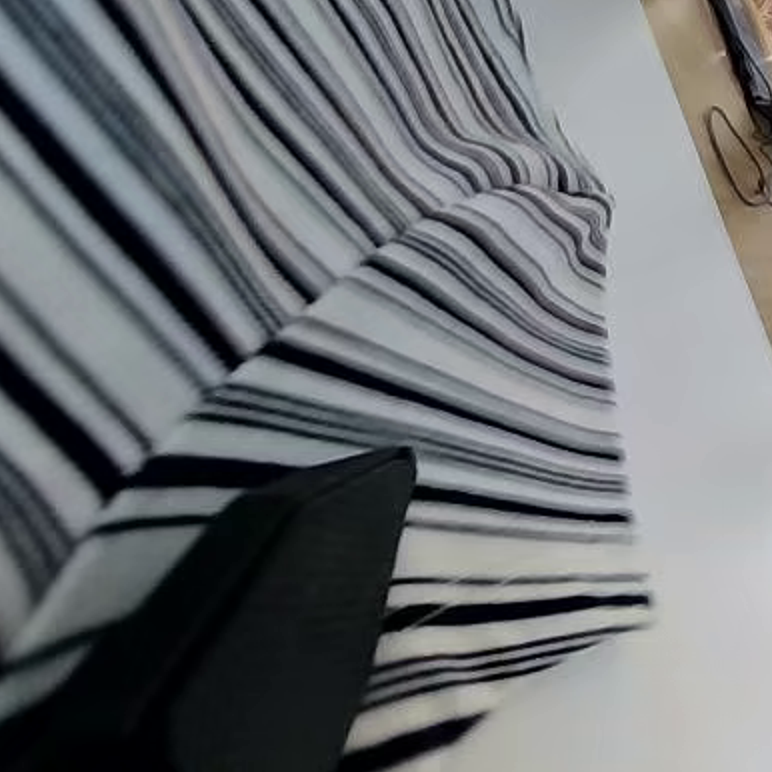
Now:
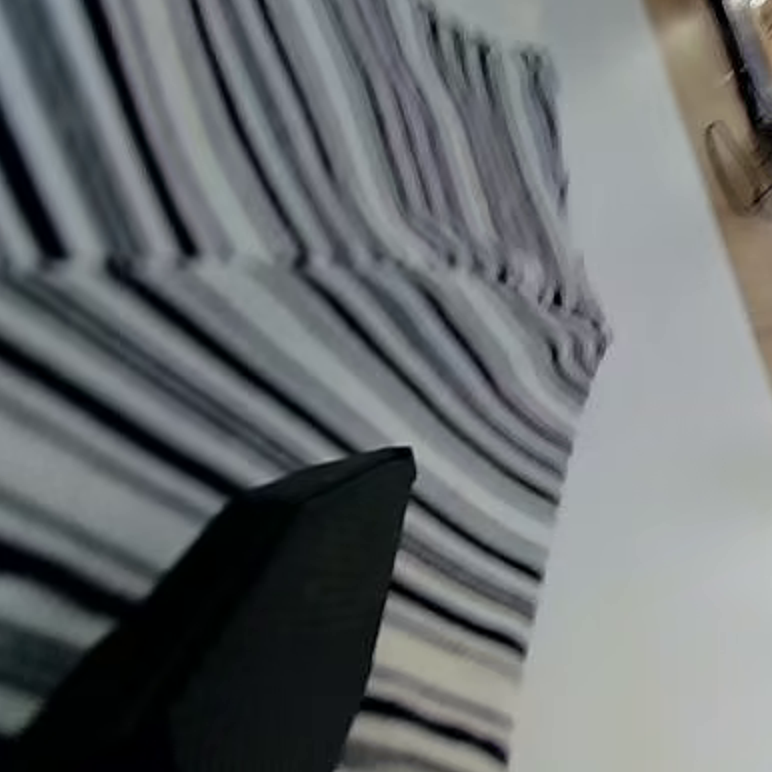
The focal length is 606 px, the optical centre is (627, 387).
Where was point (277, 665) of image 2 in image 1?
on the gripper
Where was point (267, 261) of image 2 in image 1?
moved
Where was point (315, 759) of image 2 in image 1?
on the gripper
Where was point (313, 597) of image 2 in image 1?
on the gripper
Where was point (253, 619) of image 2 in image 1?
on the gripper
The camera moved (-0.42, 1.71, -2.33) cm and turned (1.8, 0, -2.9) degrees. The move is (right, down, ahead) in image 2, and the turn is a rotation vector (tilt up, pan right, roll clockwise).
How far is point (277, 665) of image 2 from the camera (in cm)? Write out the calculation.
Match in image 1: it moves with the camera, so can't triangulate
Depth ≈ 6.4 cm
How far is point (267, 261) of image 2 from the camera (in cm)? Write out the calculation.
Match in image 1: it moved, so can't triangulate
Depth ≈ 12.0 cm
